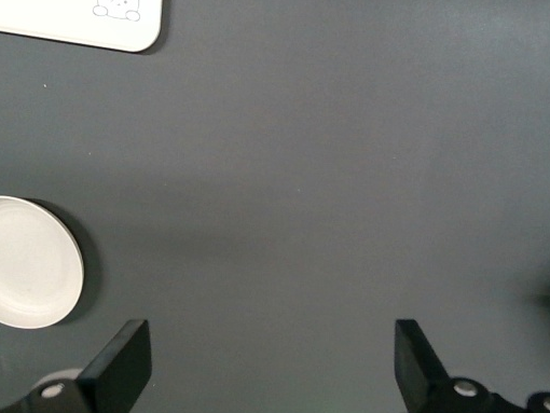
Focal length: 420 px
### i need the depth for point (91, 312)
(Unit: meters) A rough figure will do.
about 0.63 meters

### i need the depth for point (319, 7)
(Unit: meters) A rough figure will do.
about 0.47 meters

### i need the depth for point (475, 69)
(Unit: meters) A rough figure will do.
about 0.46 meters

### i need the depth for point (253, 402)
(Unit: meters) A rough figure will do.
about 0.64 meters

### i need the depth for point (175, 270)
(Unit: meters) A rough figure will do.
about 0.59 meters

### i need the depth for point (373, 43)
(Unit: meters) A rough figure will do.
about 0.47 meters

